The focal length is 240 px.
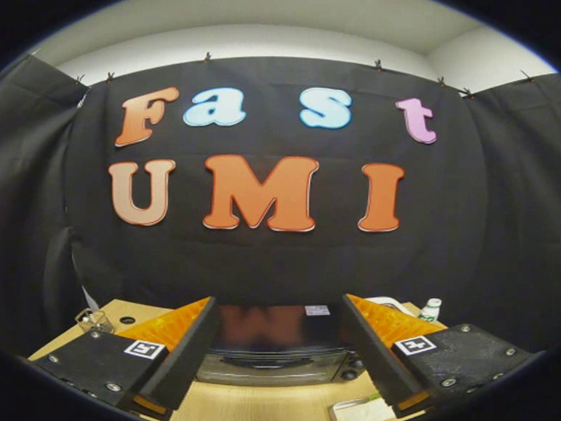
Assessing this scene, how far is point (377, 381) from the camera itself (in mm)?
70

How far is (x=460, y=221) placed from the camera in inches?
29.55

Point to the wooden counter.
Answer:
[258,408]

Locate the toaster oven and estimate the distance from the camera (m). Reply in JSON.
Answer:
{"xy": [273, 354], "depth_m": 0.368}

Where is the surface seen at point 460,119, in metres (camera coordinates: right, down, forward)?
(0.759, -0.452, 0.720)

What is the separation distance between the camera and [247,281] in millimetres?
750

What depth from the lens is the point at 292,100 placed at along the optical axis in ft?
2.305

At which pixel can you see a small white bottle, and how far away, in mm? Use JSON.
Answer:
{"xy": [430, 309], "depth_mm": 557}

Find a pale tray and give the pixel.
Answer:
(360,412)

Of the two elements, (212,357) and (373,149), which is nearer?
(212,357)

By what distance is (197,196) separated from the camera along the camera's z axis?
2.386 ft

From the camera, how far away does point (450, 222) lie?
74.9cm

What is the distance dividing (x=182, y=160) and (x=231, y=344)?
0.626 meters

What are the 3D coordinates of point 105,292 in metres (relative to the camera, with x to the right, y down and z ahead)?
(-0.744, 0.392, 0.755)

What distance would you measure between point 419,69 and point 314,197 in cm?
82.9

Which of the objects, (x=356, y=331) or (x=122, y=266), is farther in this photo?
(x=122, y=266)

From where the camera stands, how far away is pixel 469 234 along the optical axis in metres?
0.758

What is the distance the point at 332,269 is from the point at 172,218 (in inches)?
22.21

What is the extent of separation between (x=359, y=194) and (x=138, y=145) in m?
0.784

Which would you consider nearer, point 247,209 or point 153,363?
point 153,363

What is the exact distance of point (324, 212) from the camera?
2.413ft
